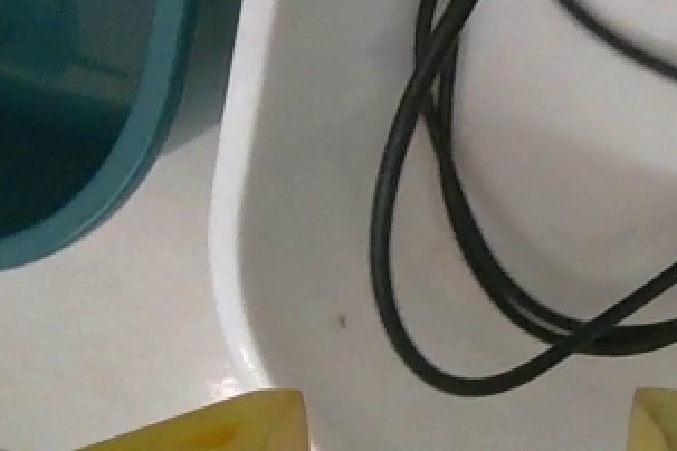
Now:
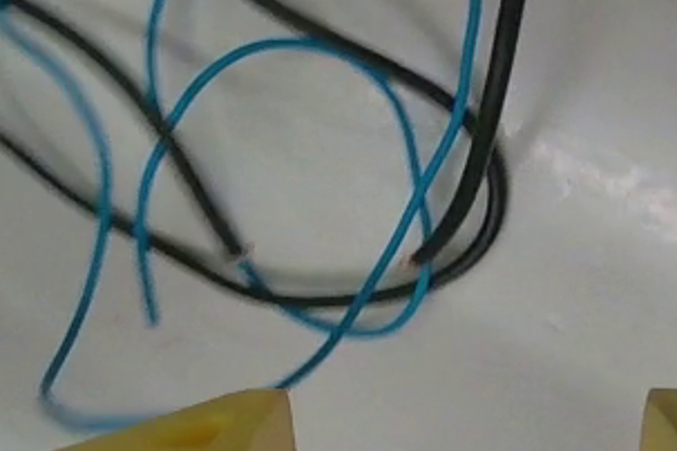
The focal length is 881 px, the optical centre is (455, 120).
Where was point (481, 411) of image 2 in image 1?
out of view
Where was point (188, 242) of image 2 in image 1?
out of view
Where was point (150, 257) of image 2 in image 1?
out of view
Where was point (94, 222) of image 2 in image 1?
out of view
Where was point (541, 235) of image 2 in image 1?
out of view
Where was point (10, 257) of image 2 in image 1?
out of view
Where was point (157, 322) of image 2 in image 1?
out of view
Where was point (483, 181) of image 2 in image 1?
out of view
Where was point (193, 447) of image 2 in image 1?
on the gripper
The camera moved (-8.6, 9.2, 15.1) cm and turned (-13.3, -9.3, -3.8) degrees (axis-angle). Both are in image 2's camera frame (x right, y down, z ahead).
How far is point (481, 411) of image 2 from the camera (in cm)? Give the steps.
Same point in image 1: out of view, so can't triangulate
Depth by eye ≈ 17.4 cm
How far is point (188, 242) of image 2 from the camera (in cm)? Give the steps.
Same point in image 1: out of view, so can't triangulate
Depth by eye ≈ 19.2 cm
